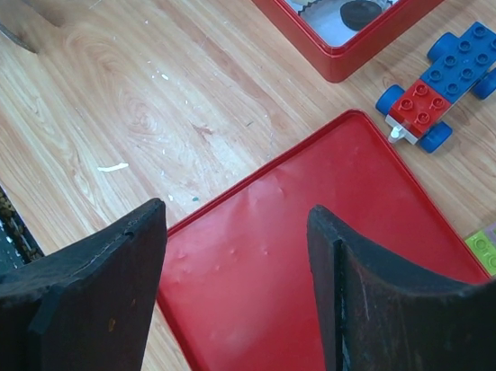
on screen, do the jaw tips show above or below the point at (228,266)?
Above.

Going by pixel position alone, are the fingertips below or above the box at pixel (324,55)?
Below.

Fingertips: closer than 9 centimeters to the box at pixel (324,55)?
No.

